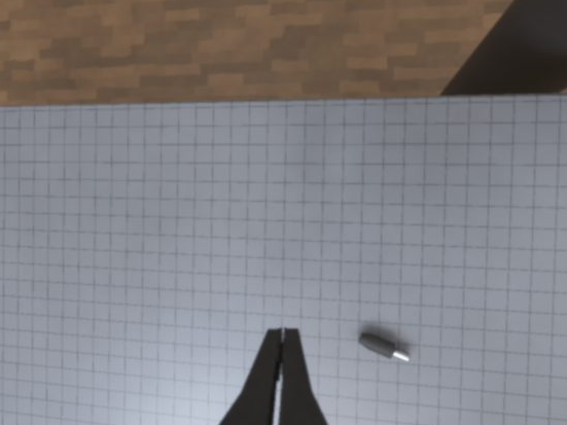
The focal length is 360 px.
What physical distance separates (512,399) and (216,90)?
0.836 m

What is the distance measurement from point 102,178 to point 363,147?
189 mm

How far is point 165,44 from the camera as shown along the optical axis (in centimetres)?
90.6

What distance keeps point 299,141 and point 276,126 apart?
0.019 meters

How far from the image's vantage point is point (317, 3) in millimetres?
832

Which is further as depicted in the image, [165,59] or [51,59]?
[51,59]

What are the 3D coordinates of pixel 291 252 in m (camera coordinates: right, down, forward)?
(0.006, 0.027, 0.246)

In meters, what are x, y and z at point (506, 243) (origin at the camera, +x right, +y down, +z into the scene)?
(0.138, 0.019, 0.220)

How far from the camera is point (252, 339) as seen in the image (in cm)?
25.3

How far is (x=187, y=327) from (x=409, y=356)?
0.151 m

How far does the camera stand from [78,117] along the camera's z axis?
0.274m

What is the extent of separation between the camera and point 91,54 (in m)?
0.945

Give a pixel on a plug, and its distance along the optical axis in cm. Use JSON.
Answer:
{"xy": [382, 347], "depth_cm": 22.7}

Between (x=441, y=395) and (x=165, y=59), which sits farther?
(x=165, y=59)

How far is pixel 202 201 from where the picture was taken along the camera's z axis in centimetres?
25.8

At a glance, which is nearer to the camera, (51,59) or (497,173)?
(497,173)

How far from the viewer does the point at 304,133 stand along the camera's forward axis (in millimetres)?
243

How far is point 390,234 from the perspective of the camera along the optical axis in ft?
0.766
